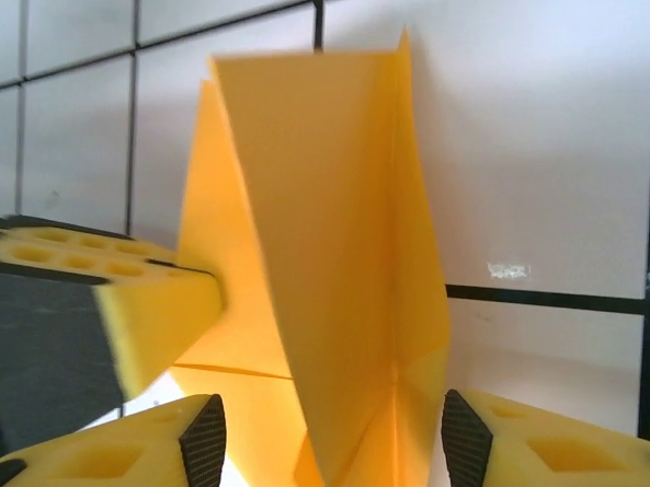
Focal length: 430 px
### What's the z-distance of the point at [448, 165] from the camera in cm? No need to be exact. Format: JSON
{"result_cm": 13}

### closest to cam between the point at [2, 385] and the point at [152, 256]? Format: JSON
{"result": "point at [2, 385]"}

### which of the point at [412, 261] and the point at [29, 153] does the camera see from farther away
Format: JSON
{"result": "point at [29, 153]"}

### how far is it the point at [2, 385] to the point at [412, 261]
[cm] No need to be exact. Format: JSON
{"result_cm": 11}

### What's the distance to the point at [84, 398] from the camera position in cm? No need to be exact. Format: JSON
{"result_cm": 11}

### how far is it the point at [84, 398] to the point at [391, 356]
[cm] No need to be exact. Format: JSON
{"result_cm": 9}

### Give the depth of the point at [391, 356] relative to the camera. [cm] No need to be exact. Format: JSON
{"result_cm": 13}

